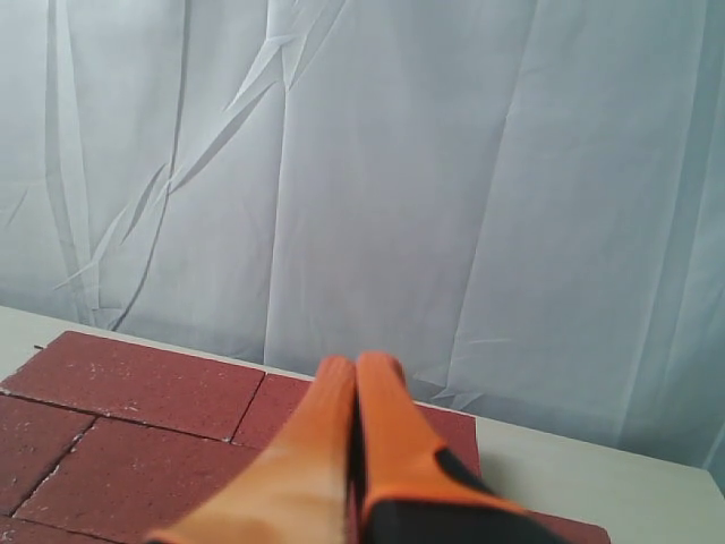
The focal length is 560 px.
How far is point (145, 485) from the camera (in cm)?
46.2
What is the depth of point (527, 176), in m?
0.612
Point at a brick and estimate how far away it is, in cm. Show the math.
Location: (96, 374)
Endpoints: (30, 360), (247, 406)
Span in the image = √((247 - 30)² + (406 - 360)²) = 222 px
Real span ≈ 23.4 cm
Depth = focal length · real span / span in the image = 560 · 23.4 / 222 = 59.0 cm
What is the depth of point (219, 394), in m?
0.583
